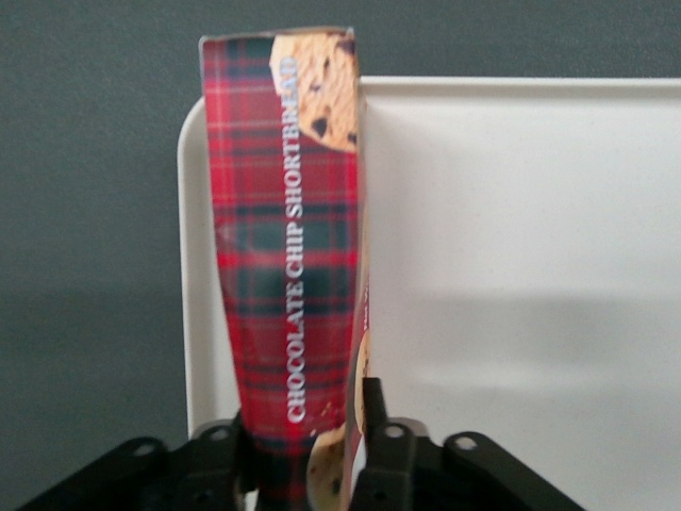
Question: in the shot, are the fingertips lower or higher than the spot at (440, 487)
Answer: Higher.

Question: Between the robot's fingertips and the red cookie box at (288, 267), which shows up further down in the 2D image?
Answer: The robot's fingertips.

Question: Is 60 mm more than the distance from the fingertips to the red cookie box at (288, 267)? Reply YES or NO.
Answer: NO.

